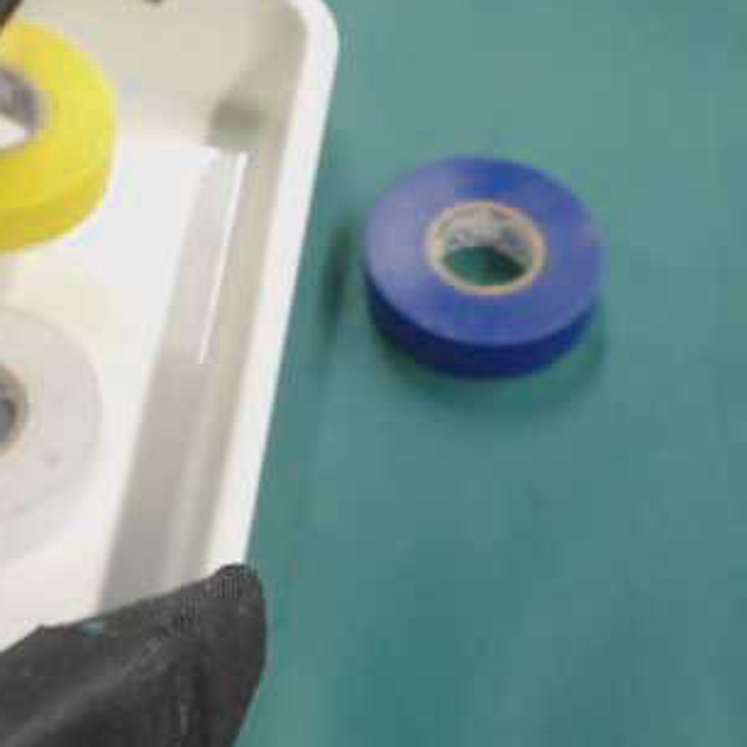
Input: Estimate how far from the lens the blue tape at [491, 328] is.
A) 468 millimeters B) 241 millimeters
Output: A) 468 millimeters
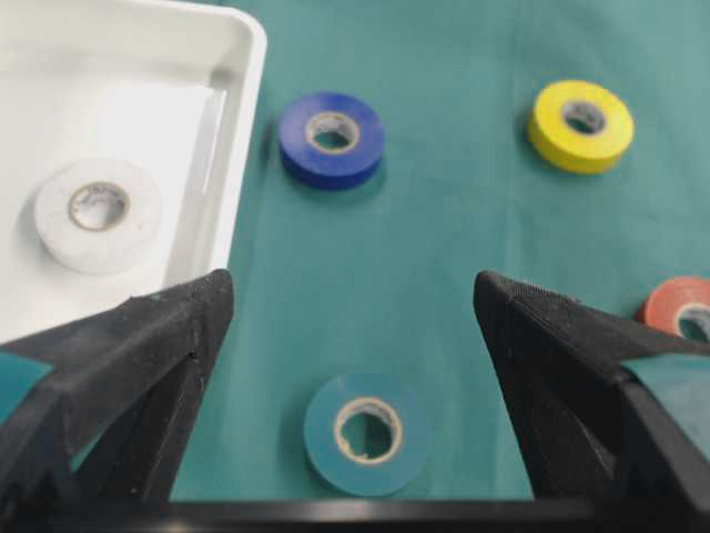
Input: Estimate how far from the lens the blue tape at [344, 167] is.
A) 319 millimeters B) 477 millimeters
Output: B) 477 millimeters
